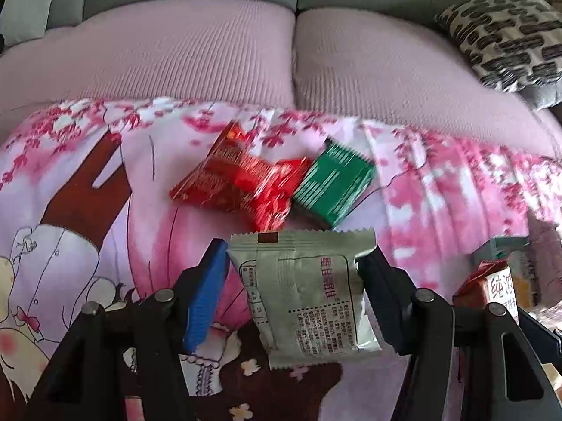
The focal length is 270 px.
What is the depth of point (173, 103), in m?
0.27
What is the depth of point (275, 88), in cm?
35.4
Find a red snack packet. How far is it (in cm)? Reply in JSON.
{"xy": [231, 180], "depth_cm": 15.2}
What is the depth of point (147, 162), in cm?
19.7
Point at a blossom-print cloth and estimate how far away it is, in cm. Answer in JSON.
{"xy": [71, 217], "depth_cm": 15.1}
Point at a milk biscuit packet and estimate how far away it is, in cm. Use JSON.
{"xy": [303, 283], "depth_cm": 9.7}
